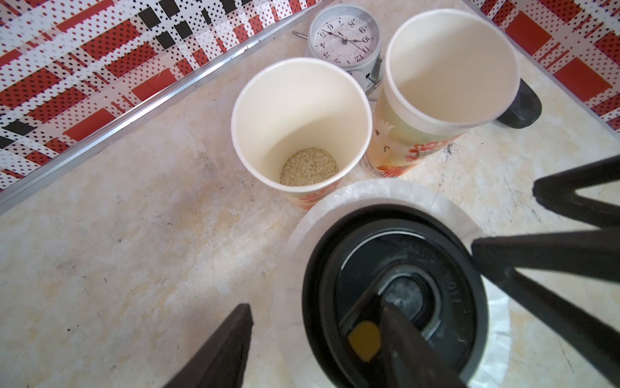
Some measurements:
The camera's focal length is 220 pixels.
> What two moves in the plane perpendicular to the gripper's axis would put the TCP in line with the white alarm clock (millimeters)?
Right: 47 millimeters / up: 132 millimeters.
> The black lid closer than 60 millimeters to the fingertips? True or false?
True.
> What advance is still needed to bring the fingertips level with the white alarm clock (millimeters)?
About 305 millimeters.
